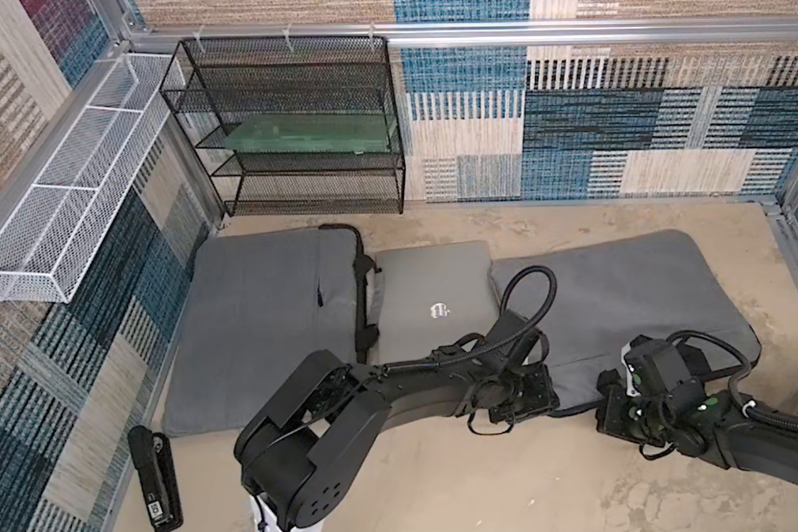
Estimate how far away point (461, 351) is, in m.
0.727
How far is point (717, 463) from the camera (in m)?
0.652
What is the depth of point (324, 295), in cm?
106.2
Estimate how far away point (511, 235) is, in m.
1.193
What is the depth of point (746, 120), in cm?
113.6
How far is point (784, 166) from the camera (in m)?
1.212
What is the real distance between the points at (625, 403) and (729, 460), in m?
0.202
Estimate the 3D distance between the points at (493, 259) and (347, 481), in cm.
66.0
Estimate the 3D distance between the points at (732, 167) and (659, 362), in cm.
66.4
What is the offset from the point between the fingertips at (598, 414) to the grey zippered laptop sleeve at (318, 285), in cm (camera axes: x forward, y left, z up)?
15.6, 47.2, 19.3
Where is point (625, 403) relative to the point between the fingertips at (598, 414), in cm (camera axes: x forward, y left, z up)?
-9.5, -1.8, 3.9
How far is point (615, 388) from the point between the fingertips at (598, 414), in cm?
11.0
